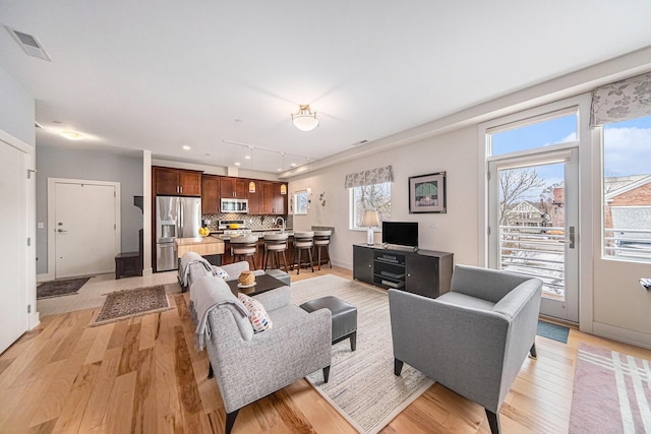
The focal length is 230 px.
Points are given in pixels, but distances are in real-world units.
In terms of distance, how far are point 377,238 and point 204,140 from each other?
403 centimetres

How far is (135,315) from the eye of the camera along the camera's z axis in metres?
3.05

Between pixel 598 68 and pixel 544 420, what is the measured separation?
10.4 feet

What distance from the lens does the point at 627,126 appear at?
92.6 inches

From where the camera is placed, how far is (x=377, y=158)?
16.2ft

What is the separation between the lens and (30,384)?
1.81 m

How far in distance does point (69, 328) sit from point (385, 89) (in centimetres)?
468

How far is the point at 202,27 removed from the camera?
1.77 m

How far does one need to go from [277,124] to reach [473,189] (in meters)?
3.20

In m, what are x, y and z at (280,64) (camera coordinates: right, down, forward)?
(-0.44, -1.47, 2.21)

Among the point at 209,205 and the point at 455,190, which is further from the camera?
the point at 209,205

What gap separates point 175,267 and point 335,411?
5394mm

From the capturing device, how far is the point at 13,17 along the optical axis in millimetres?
1659

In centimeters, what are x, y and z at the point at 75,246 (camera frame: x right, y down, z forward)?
(-547, 65, 501)

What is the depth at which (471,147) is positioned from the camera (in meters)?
3.46

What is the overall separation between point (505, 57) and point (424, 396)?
301 cm

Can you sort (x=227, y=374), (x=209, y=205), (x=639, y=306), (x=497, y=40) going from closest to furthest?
(x=227, y=374)
(x=497, y=40)
(x=639, y=306)
(x=209, y=205)

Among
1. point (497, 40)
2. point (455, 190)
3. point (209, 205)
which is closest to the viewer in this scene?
point (497, 40)

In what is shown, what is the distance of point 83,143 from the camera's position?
4.57 metres

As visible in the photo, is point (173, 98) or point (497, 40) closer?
point (497, 40)

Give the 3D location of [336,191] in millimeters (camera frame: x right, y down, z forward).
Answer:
(281, -669, 6012)

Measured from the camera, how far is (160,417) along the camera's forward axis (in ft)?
4.97

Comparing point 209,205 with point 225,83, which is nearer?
point 225,83
